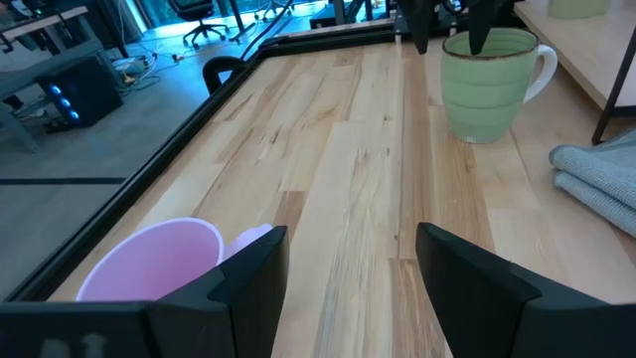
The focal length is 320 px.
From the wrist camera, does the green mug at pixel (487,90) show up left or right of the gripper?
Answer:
The side of the gripper that the green mug at pixel (487,90) is on is the right.
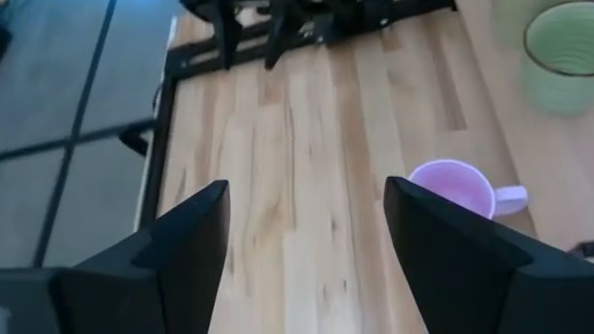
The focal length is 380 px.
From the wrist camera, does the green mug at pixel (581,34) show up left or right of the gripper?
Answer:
The side of the gripper that the green mug at pixel (581,34) is on is the right.
